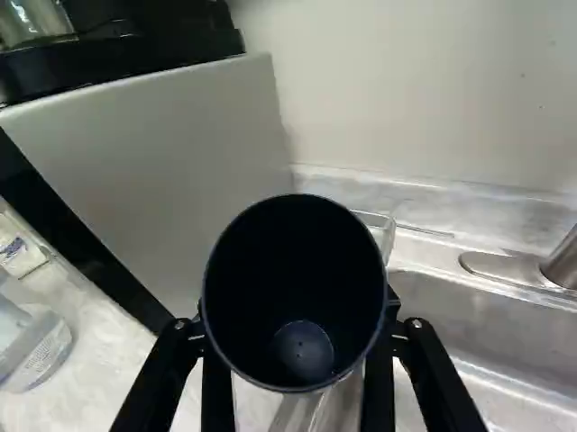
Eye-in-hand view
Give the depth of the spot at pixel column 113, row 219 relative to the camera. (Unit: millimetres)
203 mm

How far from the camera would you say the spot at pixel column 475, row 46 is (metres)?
0.286 m

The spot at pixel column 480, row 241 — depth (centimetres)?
40.4 cm

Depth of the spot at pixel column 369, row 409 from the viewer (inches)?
3.2 in

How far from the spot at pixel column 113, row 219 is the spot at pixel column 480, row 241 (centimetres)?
56.2 cm

